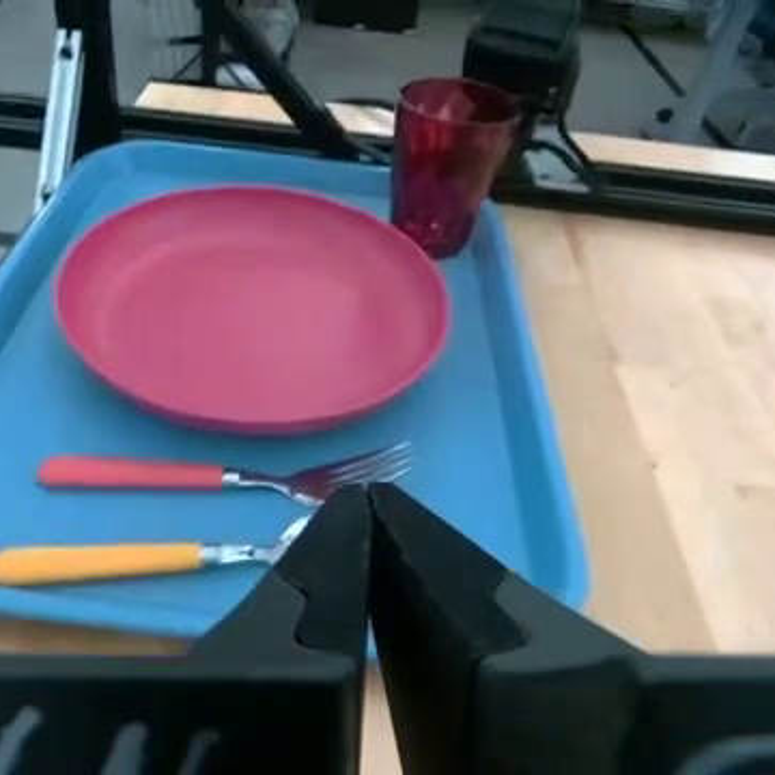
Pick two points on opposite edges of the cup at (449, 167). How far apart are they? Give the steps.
Physical size ~ 7.2 cm
Opposite edges: (394, 152), (492, 179)
Size in pixels = sqrt((492 - 394)**2 + (179 - 152)**2) = 102 px
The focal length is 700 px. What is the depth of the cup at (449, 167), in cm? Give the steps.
Depth = focal length * physical size / size in pixels = 700 * 7.2 / 102 = 49.4 cm
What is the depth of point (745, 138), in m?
2.727
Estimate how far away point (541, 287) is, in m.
0.528
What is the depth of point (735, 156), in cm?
72.7
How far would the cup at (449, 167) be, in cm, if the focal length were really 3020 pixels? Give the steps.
Depth = focal length * physical size / size in pixels = 3020 * 7.2 / 102 = 213.2 cm
